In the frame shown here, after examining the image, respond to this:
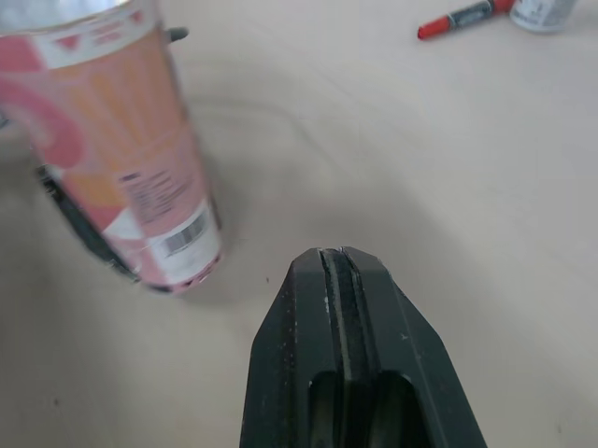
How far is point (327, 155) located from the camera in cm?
30.1

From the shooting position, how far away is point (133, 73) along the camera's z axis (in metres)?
0.128

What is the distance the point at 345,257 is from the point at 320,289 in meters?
0.014

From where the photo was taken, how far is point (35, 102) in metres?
0.124

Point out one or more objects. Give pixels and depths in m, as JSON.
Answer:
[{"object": "tube", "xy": [130, 158], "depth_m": 0.147}]

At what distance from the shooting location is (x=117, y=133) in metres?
0.138

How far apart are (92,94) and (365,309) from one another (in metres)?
0.119

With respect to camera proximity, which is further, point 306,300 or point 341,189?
point 341,189

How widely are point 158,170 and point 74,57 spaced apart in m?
0.053

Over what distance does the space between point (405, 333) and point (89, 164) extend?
0.139 metres

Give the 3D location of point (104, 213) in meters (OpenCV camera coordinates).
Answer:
(-0.091, -0.005, 0.168)

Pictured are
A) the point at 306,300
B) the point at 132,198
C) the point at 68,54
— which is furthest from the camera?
the point at 132,198

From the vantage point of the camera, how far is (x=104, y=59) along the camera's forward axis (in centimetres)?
11.9

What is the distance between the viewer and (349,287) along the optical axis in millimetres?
73

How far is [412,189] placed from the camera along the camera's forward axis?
280 millimetres

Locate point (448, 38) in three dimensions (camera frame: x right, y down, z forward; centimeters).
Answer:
(16.0, -20.3, 39.5)

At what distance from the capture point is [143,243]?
0.184 metres

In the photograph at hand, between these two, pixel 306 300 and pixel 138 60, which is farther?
pixel 138 60
